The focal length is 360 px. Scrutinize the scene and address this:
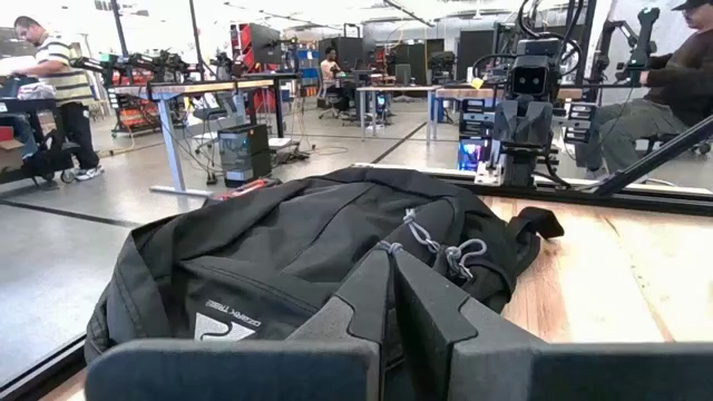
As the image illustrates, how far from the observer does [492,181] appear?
66.6 centimetres

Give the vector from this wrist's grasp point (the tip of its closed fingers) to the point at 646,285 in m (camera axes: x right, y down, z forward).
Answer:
(0.302, 0.070, 0.277)

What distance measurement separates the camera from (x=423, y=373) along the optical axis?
0.074 meters

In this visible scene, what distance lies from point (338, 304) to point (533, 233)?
46.1 centimetres

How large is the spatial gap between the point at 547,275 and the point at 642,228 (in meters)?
0.217

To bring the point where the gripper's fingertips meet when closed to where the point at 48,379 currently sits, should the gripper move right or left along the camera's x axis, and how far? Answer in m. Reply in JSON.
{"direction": "left", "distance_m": 0.266}

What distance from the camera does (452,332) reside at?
6.1cm

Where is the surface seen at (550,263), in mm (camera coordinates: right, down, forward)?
(232, 72, 435)

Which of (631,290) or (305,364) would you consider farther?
(631,290)

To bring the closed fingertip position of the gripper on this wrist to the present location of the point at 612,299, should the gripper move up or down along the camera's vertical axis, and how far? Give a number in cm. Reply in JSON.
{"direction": "down", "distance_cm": 7.9}

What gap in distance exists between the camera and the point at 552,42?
1.665 ft

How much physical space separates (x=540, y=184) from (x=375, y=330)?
0.692 metres

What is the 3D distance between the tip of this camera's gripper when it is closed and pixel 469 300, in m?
0.039

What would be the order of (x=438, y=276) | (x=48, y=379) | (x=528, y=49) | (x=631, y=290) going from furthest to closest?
(x=528, y=49)
(x=631, y=290)
(x=48, y=379)
(x=438, y=276)

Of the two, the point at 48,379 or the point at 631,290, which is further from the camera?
the point at 631,290

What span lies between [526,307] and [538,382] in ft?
1.204

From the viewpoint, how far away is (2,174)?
3.038 m

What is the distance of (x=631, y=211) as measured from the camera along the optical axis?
0.568 metres

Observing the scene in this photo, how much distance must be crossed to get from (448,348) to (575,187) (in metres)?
0.697

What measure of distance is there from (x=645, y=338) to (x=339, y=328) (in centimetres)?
38.0

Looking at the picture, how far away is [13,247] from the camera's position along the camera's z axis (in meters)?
2.195

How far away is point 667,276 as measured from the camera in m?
0.401

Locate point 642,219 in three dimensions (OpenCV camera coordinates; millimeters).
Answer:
(426, 24, 537)

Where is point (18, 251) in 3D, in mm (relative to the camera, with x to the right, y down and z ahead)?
(-2050, 286, 2148)

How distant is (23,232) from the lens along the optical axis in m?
2.391

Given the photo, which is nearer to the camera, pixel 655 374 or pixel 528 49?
pixel 655 374

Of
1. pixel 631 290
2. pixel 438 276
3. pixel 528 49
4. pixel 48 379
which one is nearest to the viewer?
pixel 438 276
